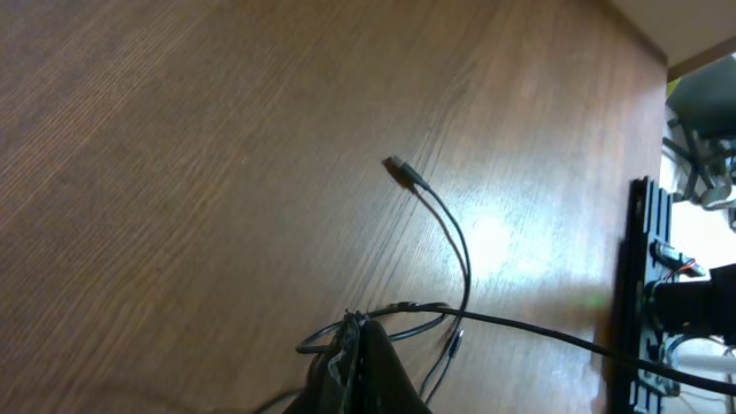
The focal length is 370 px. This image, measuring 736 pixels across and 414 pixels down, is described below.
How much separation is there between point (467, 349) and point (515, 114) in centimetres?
31.1

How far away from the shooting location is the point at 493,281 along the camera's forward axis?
409 millimetres

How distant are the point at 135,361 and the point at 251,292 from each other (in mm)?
90

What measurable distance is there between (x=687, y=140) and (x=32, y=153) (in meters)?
3.09

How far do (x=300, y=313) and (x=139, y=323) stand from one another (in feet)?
0.39

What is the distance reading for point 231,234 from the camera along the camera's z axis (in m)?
0.31

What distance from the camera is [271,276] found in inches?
12.37

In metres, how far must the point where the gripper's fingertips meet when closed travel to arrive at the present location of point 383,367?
0.03

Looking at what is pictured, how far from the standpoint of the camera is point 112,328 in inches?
10.26

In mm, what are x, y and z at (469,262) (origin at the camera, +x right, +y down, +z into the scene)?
(107, 59, 397)

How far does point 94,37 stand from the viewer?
0.31m

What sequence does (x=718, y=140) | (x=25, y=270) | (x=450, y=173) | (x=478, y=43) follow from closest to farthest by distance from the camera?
1. (x=25, y=270)
2. (x=450, y=173)
3. (x=478, y=43)
4. (x=718, y=140)

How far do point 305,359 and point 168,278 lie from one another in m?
0.12

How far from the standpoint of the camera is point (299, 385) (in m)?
0.30

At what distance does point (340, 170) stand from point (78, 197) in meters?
0.21

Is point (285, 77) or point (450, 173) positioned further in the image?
point (450, 173)

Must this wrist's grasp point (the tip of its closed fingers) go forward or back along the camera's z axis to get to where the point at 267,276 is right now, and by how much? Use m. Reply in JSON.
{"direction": "forward", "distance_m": 0.218}

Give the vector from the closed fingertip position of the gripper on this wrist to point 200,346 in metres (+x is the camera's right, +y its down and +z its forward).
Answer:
(-0.126, 0.071, 0.184)

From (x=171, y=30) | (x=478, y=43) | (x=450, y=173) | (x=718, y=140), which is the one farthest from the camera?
(x=718, y=140)

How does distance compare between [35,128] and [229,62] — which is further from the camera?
[229,62]

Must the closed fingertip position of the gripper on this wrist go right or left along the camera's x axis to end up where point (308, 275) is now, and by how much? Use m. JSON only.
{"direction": "left", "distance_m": 0.052}

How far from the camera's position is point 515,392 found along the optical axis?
1.257 feet

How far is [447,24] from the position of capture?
49.0 centimetres

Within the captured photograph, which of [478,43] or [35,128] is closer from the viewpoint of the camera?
[35,128]

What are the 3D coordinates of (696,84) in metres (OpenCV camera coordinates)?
(1.899, -0.715, 2.146)

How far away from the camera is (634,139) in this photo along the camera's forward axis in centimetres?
60.4

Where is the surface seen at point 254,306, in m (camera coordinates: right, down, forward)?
(-0.093, 0.080, 0.302)
